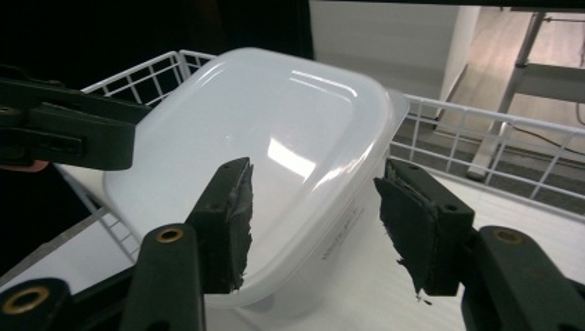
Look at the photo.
Question: Compare the surface at (135, 113) with the surface at (280, 24): which one is closer to the camera?
Answer: surface at (135, 113)

Question: Can you see whether the surface at (505, 218) or the surface at (348, 42) is farther from the camera?
Answer: surface at (348, 42)

Question: How far apart, point to point, are the surface at (581, 179) and the surface at (348, 42)? Report lengths in m. Leave out the unit.
Answer: 1.24

Question: Depth of the surface at (581, 179) from the viewer? Report lengths in m. Leave out the unit.
Answer: 1.27

Question: Not the pixel distance, the real one: how far is the surface at (505, 218) from the surface at (280, 24)? Report lengths in m. Leave out the unit.
Answer: 1.40

Question: Is the surface at (141, 134) farther from the camera than the surface at (571, 99), or is it the other way around?
Answer: surface at (571, 99)

Question: Length of the straight line joining the surface at (141, 134) and the surface at (571, 99)? Report lengths in m. Leave out the unit.
Answer: 1.64

